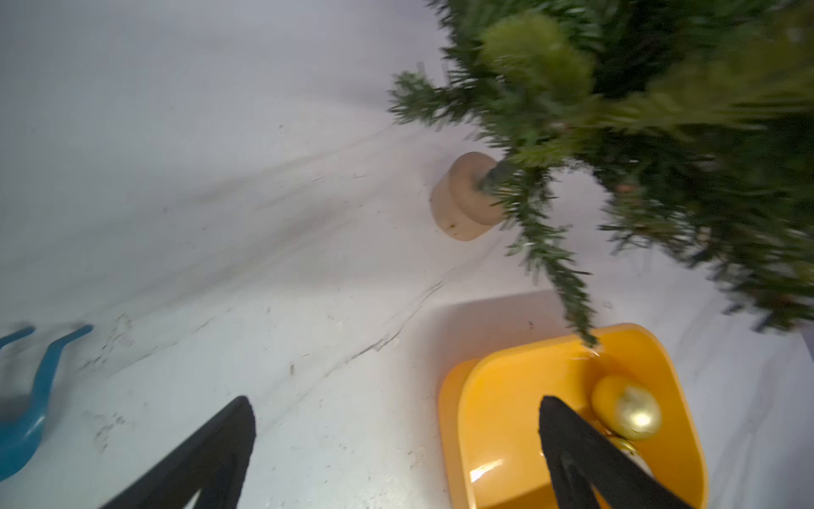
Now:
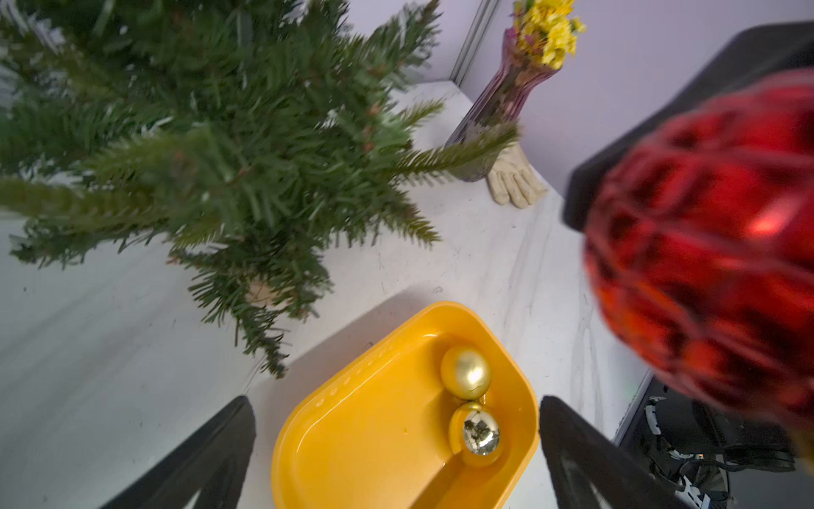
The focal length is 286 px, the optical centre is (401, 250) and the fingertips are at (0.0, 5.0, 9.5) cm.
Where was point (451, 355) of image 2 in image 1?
[614, 383]
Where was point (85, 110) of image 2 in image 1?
out of view
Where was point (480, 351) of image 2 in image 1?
[655, 398]
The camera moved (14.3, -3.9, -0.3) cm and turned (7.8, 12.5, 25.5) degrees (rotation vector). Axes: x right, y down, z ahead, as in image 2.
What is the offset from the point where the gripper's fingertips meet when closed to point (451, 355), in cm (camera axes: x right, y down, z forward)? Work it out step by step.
Match in image 1: (614, 383)
Lens distortion: small
Without the rotation = (614, 383) rotated by (-7.8, -12.5, -25.5) degrees = (577, 324)
Disparity in x = 577 − 451 = 126 px
Pixels from centre = 577 − 401 = 176 px
Depth = (focal length × move right − pixels from centre × move ahead) ÷ disparity = (286 × 14.3 − 176 × (-0.3)) ÷ 126 = (4089.8 − (-52.8)) ÷ 126 = 4142.6 ÷ 126 = 32.9 cm
Right of the camera ≈ 5.7 cm
Down from the camera ≈ 11.4 cm
From the fingertips = (right, down, depth) − fingertips = (5.7, 11.4, 32.9) − (0.0, 5.0, 9.5) = (5.7, 6.4, 23.4) cm
Would closing now pinch that exact spot? no
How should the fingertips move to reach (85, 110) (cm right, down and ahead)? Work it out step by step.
Match in image 1: out of view, so can't triangulate
Estimated depth ≈ 15.6 cm
Right of the camera ≈ -17.4 cm
Down from the camera ≈ -7.2 cm
From the fingertips = (right, down, depth) − fingertips = (-17.4, -7.2, 15.6) − (0.0, 5.0, 9.5) = (-17.4, -12.2, 6.1) cm
Would closing now pinch that exact spot? no
